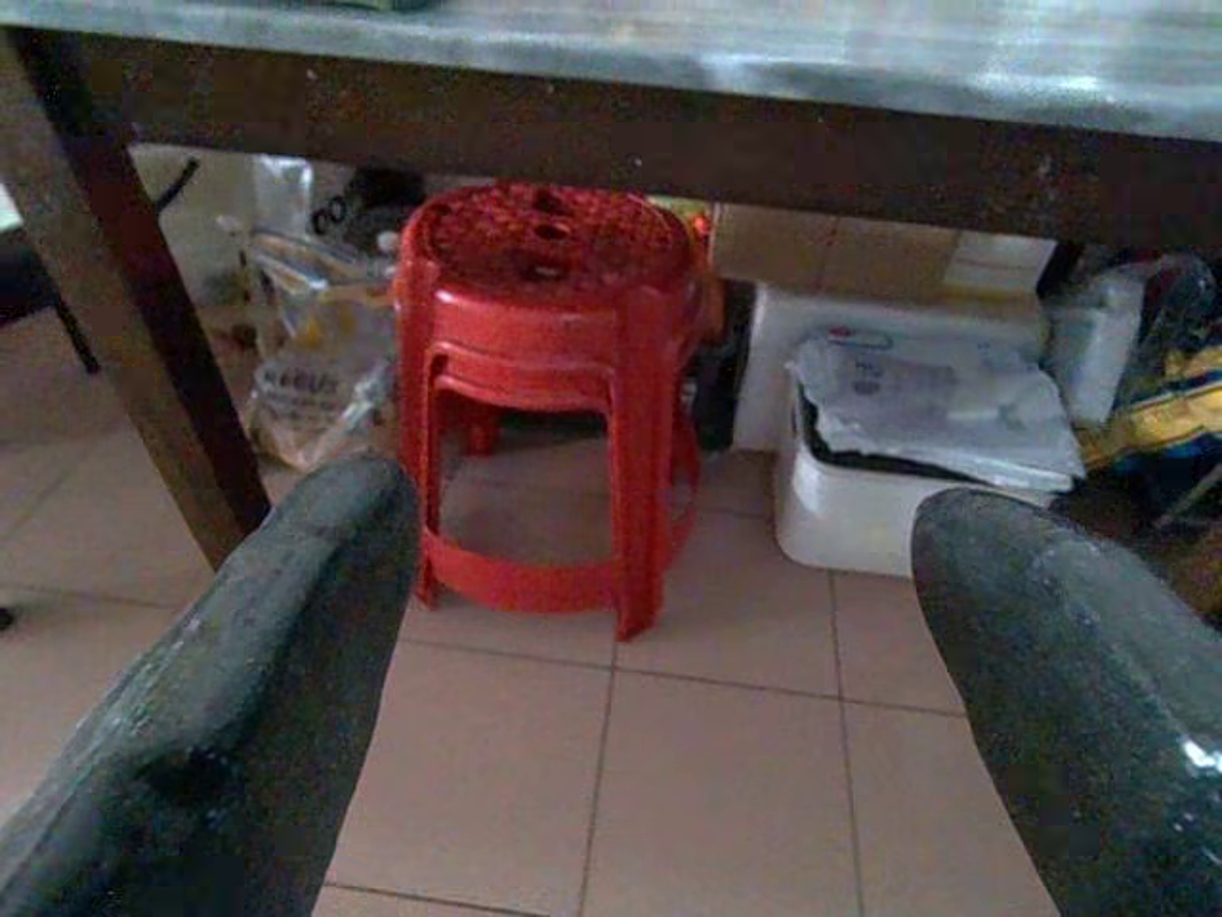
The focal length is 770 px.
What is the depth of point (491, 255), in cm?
74.5
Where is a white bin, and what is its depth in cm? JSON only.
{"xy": [842, 516], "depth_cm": 101.0}
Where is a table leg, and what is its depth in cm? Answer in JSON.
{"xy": [65, 163], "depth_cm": 54.0}
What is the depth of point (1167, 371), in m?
0.933
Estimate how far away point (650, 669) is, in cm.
97.7
